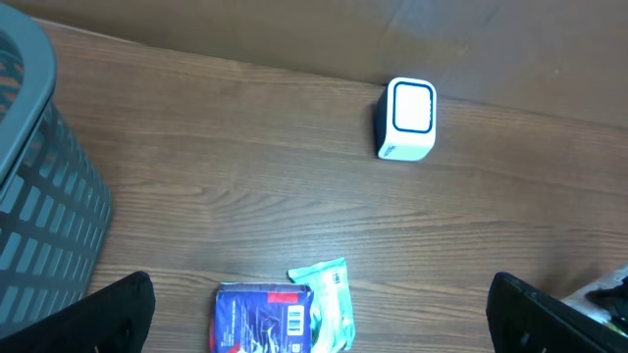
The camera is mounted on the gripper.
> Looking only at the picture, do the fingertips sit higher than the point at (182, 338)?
yes
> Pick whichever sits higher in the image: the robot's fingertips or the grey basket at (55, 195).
the grey basket at (55, 195)
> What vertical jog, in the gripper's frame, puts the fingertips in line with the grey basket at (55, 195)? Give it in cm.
down by 6.8 centimeters
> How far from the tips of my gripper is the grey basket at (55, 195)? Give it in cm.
30.3 centimeters
